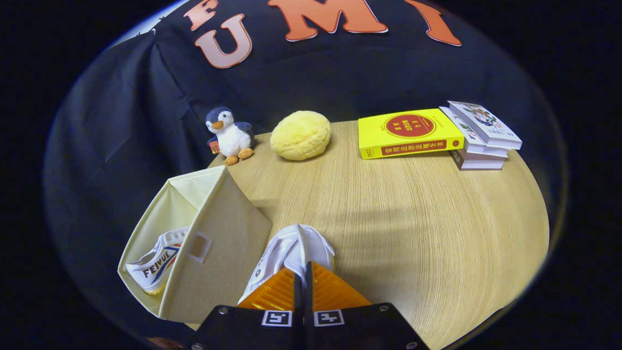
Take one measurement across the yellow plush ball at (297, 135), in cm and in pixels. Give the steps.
Physical size ≈ 14.8 cm
Opposite edges: (271, 135), (330, 135)
Apparent size = 330 − 271 = 59 px
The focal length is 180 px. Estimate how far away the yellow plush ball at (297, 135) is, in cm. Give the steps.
Depth = focal length × physical size ÷ apparent size = 180 × 14.8 ÷ 59 = 45.2 cm
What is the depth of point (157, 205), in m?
0.264
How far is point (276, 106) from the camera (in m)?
0.680
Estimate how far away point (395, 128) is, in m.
0.380
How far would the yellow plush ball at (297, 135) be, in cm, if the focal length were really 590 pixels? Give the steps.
Depth = focal length × physical size ÷ apparent size = 590 × 14.8 ÷ 59 = 148.0 cm
